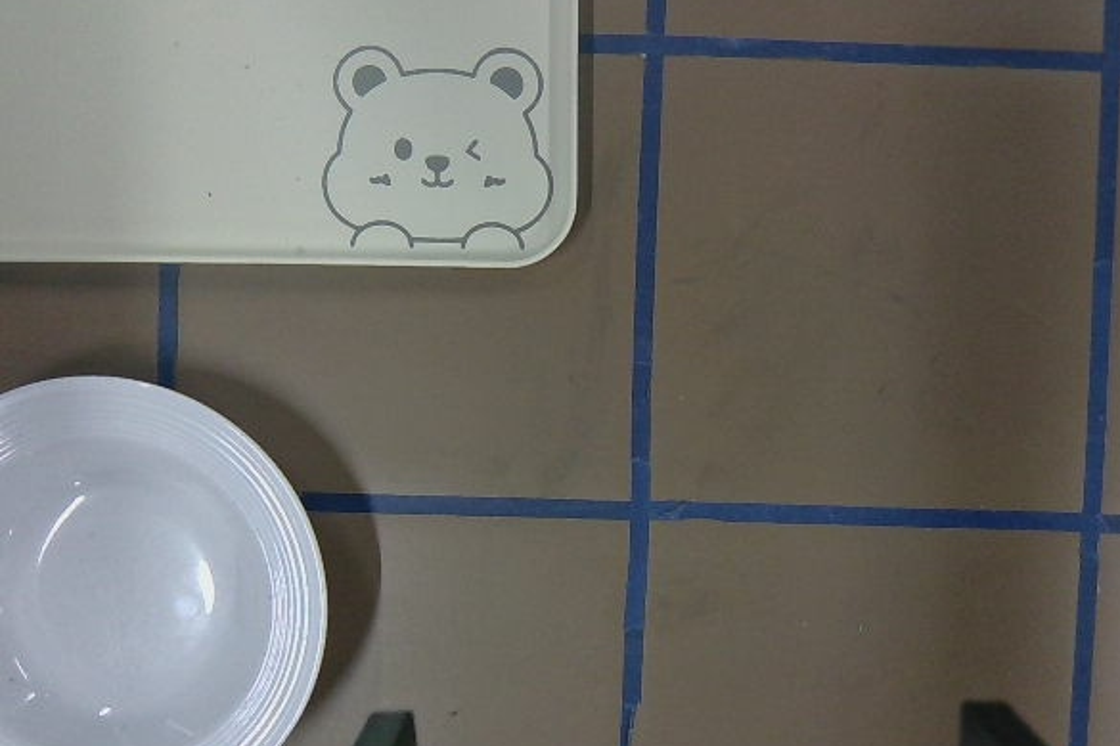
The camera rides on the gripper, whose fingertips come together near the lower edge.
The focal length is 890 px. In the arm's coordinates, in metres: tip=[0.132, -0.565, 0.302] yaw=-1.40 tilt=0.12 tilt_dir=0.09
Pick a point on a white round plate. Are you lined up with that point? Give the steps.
White round plate: at (163, 595)
Going straight down, the gripper lands at: (638, 531)
Offset right in the picture ≈ -0.240 m
Offset up in the picture ≈ -0.028 m
Picture right, in the arm's axes = (cos(yaw), sin(yaw)) = (cos(-1.40), sin(-1.40)) = (0.170, -0.985)
Picture up, in the arm's axes = (-sin(yaw), cos(yaw)) = (0.985, 0.170)
Move = offset right · picture right + offset up · picture up = -0.240 · (0.170, -0.985) + (-0.028) · (0.985, 0.170) = (-0.068, 0.232) m
New position = tip + move = (0.132, -0.565) + (-0.068, 0.232) = (0.064, -0.333) m
Length of the move = √((-0.068)² + 0.232²) = 0.242 m
Lined up (within 0.02 m)? 0.242 ≥ 0.02, so no
